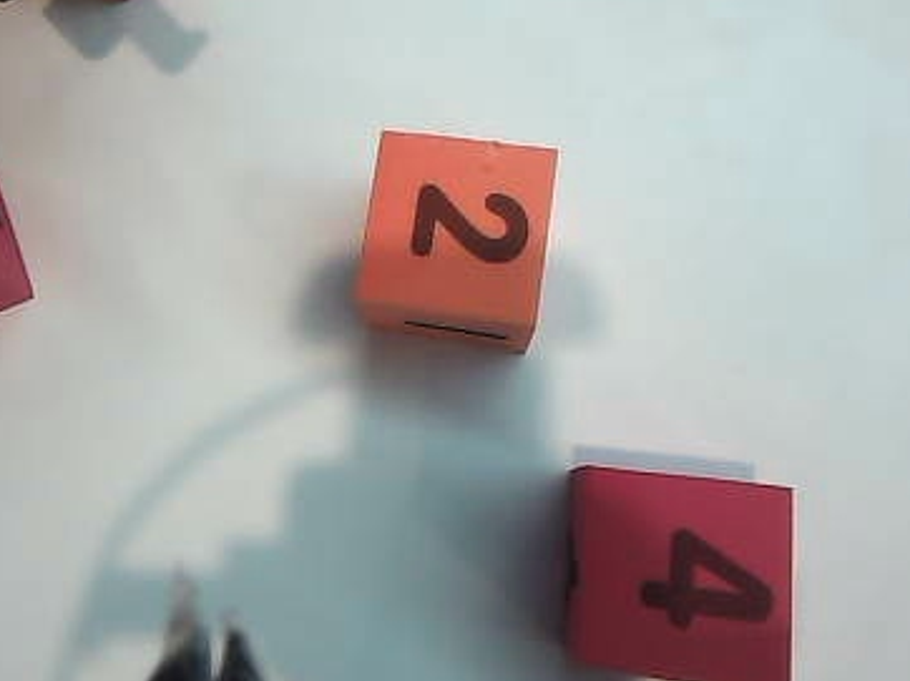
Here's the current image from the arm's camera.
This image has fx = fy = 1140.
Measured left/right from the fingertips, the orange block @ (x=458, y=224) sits 43 millimetres right.
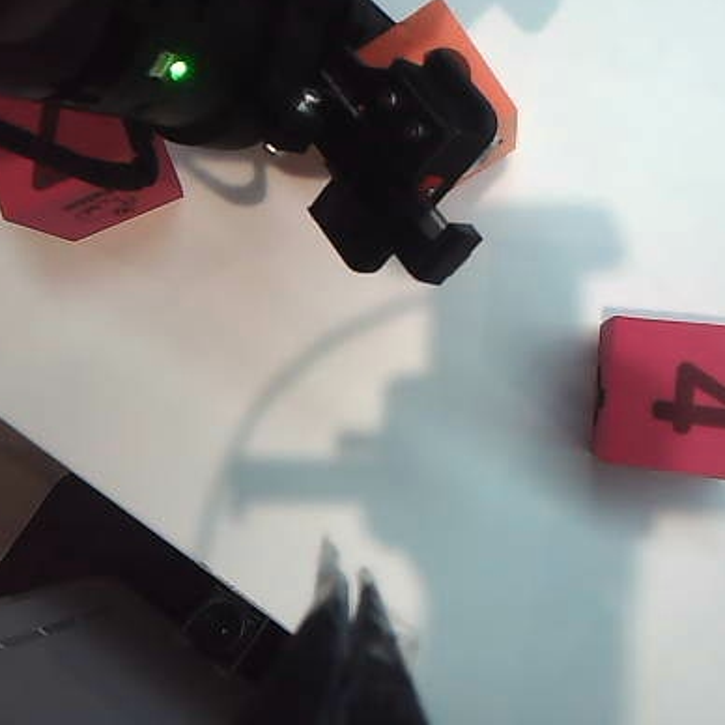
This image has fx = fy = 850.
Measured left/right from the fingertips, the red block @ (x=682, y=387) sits 89 millimetres right.
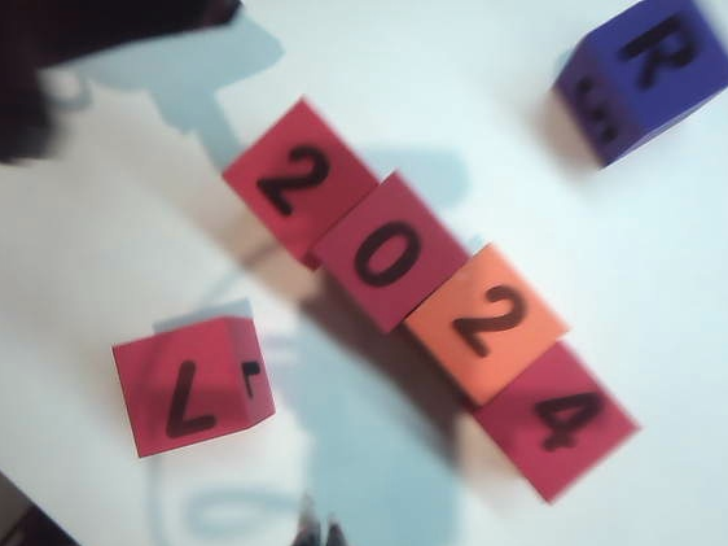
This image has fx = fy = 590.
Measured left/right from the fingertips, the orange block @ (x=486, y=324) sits 53 millimetres right.
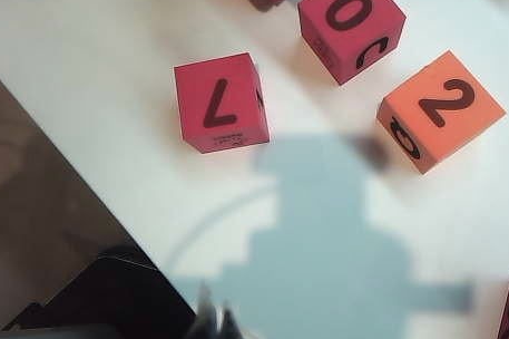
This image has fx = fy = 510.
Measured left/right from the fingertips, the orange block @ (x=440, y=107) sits 110 millimetres right.
